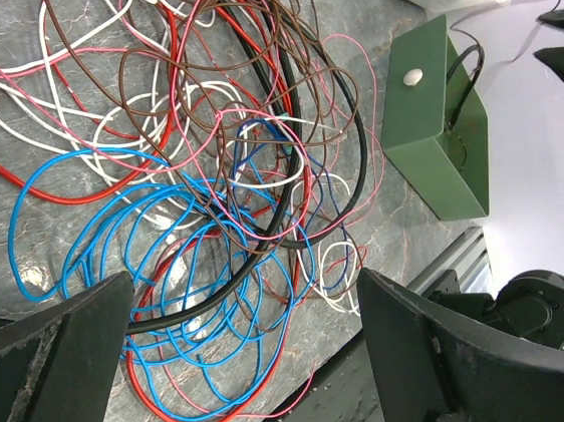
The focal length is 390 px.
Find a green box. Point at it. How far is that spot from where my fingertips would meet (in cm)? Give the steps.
Where the fingertips would meet: pixel (244, 281), depth ≈ 14.9 cm
Green box: pixel (445, 164), depth ≈ 43.6 cm
Forward = object depth - fingertip depth = 43.6 - 14.9 = 28.7 cm
Right of the fingertips ≈ 22.1 cm
Down from the fingertips ≈ -9.4 cm
Distance = √(forward² + right² + down²) = √(28.7² + 22.1² + (-9.4)²) = 37.4 cm
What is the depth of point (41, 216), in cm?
18.1
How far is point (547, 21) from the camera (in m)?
0.412
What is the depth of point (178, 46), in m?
0.230
